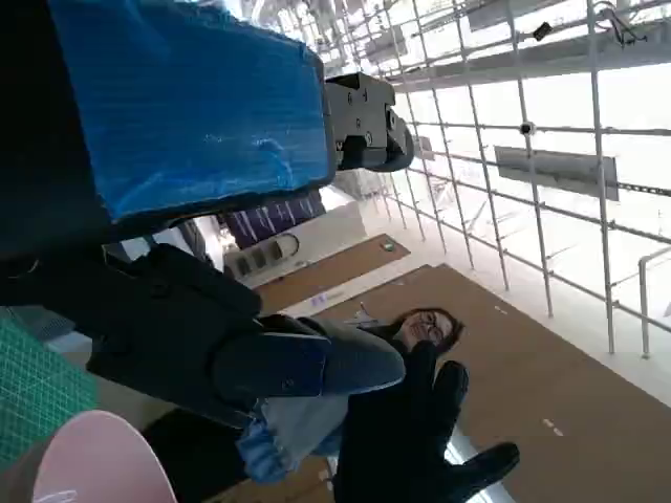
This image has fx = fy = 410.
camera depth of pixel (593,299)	289 cm.
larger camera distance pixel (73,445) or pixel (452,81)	Pixel (452,81).
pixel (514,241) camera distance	358 cm.
